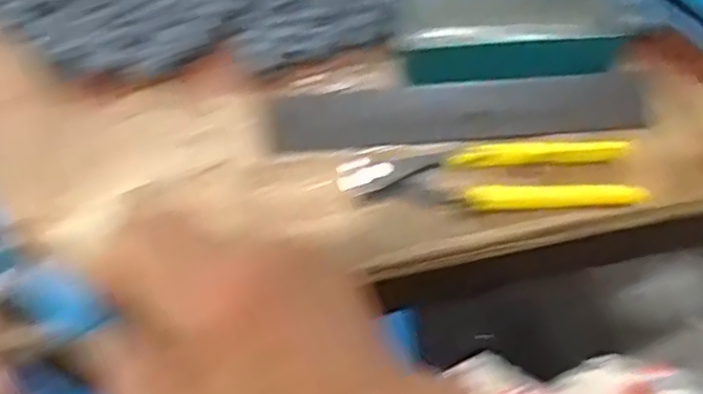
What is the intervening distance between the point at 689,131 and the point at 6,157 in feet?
1.423

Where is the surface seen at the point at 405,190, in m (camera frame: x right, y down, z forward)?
(0.032, -0.004, 0.396)

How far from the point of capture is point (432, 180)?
400 millimetres

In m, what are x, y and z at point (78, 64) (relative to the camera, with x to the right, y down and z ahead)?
(-0.193, -0.093, 0.471)

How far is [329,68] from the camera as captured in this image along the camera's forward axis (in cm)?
46.2

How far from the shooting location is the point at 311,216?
39.0cm

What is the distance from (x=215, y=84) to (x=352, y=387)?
0.313m

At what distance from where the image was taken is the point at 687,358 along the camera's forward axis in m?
0.663

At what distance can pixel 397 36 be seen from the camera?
472mm

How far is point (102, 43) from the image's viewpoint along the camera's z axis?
18.99 inches

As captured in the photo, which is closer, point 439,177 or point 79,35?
point 439,177

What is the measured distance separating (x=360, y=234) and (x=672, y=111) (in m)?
0.231

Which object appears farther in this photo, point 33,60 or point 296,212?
point 33,60

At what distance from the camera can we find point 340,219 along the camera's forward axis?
389 millimetres

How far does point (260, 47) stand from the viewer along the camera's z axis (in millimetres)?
469

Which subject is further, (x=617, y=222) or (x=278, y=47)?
(x=278, y=47)

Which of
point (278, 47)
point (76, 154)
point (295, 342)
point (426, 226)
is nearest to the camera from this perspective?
point (295, 342)

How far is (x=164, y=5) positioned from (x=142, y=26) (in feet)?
0.083

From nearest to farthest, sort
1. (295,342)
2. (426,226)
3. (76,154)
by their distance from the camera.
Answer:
(295,342) → (426,226) → (76,154)

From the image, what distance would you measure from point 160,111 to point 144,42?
0.220 feet

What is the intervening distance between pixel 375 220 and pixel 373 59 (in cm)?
13.1

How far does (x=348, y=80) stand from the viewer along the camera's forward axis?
0.457 metres

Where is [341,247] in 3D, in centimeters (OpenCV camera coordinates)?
(-0.6, 2.9, 38.1)
